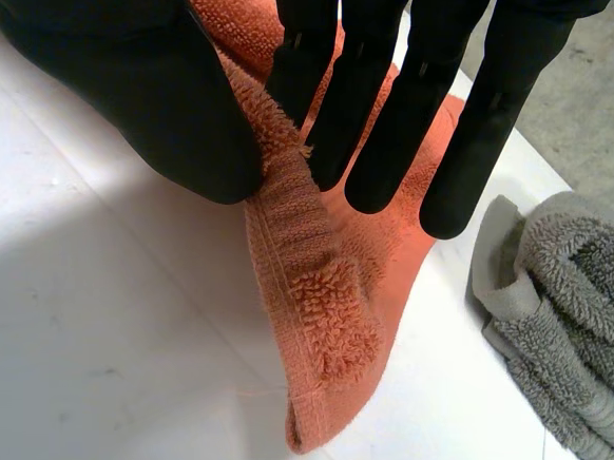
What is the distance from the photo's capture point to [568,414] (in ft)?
0.68

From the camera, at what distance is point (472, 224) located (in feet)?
0.96

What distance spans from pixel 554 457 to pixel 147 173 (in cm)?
23.0

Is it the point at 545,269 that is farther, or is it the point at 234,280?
the point at 545,269

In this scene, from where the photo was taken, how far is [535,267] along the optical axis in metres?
0.21

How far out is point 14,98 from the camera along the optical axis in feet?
0.46

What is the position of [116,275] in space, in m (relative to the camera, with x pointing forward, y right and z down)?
(0.128, -0.058, 0.014)

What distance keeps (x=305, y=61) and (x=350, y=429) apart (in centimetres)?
12.6

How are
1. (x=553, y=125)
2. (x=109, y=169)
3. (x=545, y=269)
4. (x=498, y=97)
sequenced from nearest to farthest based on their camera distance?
(x=498, y=97), (x=109, y=169), (x=545, y=269), (x=553, y=125)

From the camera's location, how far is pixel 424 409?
0.565 feet

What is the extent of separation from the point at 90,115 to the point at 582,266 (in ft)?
0.79

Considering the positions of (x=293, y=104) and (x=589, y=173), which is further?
(x=589, y=173)

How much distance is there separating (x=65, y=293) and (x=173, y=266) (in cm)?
3.2

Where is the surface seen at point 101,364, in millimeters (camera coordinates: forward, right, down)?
(115, -56, 37)

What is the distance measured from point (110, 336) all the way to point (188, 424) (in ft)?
0.11

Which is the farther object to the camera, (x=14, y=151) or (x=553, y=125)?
(x=553, y=125)

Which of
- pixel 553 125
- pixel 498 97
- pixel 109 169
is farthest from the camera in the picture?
pixel 553 125

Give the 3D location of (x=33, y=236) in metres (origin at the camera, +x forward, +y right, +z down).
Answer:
(0.121, -0.079, 0.002)

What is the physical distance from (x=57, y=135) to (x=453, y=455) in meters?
0.19

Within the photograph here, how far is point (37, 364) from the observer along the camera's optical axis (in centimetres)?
10.7

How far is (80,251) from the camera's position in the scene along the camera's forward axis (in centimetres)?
12.6

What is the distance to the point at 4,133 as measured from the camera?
0.432 ft

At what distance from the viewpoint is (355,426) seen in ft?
0.49
